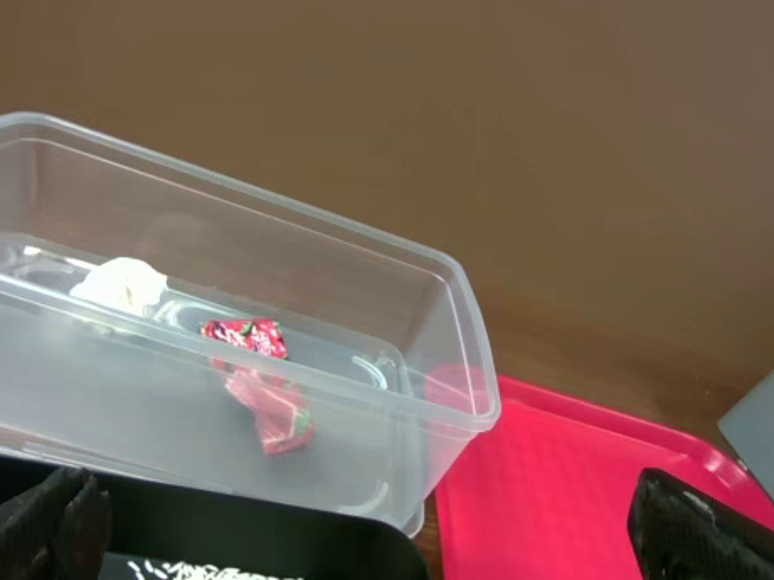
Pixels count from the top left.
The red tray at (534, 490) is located 31.5cm from the end effector's fingertips.
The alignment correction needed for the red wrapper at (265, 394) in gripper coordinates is 4.5cm left and 6.8cm down.
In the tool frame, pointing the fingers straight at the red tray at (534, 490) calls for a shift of 11.3cm right and 20.7cm down.
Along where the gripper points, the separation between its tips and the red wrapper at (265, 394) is 12.6cm.
